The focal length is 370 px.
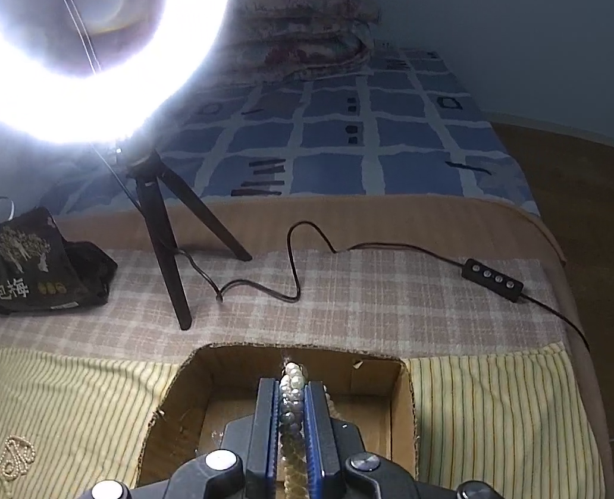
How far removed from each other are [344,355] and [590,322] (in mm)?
801

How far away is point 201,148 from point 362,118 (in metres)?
0.338

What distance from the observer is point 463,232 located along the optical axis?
0.428 metres

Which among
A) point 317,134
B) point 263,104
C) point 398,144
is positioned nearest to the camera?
point 398,144

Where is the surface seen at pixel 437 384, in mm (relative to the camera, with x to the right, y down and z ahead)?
(115, 113, 286)

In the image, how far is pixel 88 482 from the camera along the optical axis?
240mm

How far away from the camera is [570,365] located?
268 millimetres

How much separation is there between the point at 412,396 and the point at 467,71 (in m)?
1.515

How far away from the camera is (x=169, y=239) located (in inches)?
13.68

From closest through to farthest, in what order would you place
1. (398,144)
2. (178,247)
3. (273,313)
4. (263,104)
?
(273,313), (178,247), (398,144), (263,104)

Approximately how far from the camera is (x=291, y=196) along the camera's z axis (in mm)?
514

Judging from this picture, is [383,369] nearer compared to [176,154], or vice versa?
[383,369]

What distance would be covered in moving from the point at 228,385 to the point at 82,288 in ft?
0.743

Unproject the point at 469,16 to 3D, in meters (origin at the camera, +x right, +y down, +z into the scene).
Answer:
(0.656, -0.952, 1.144)

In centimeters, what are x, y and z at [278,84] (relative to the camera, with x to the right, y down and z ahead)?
(-7.4, -46.6, 95.6)

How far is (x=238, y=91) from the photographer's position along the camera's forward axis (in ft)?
3.117

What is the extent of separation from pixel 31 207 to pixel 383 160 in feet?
2.556

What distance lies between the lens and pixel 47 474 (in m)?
0.241

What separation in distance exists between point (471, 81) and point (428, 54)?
31.8cm

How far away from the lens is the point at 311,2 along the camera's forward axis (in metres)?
0.787

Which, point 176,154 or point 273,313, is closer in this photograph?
point 273,313

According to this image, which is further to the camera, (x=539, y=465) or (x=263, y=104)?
(x=263, y=104)

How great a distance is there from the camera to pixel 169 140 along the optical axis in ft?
2.510
